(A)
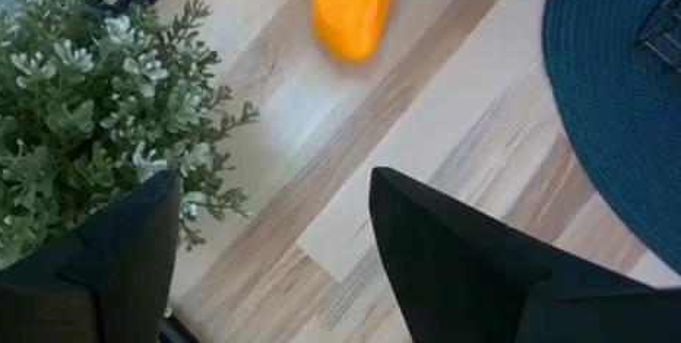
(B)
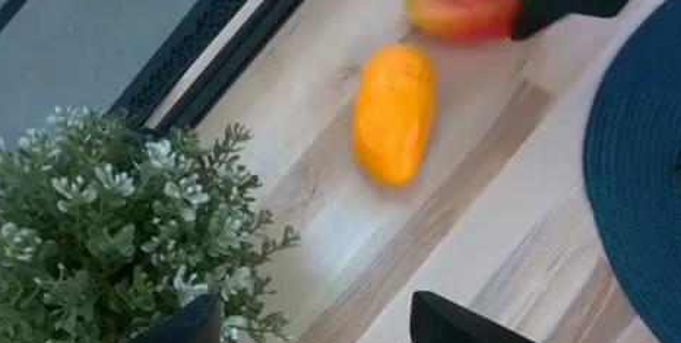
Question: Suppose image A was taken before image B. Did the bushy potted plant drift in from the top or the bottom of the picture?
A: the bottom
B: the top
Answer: B

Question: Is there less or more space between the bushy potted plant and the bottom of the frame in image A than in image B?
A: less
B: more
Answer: B

